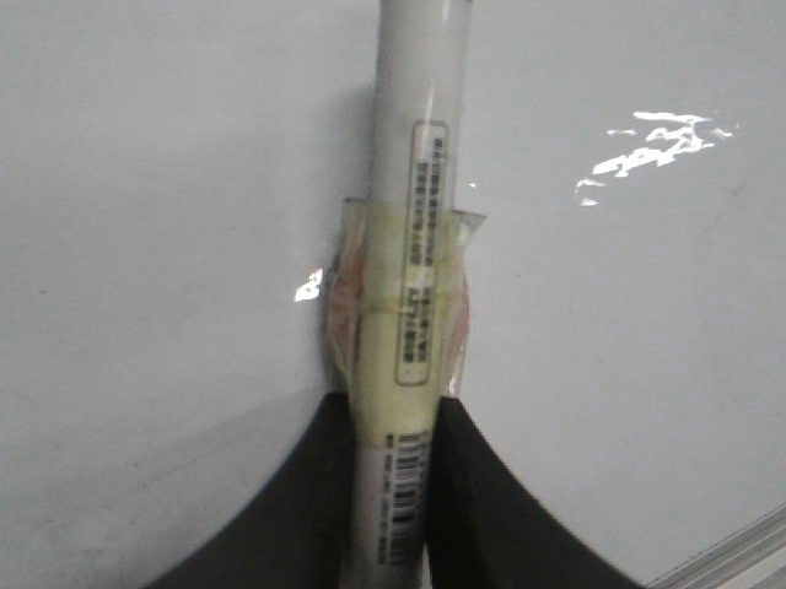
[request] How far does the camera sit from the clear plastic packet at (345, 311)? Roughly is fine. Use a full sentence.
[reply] The depth at the clear plastic packet at (345, 311) is 11 centimeters.
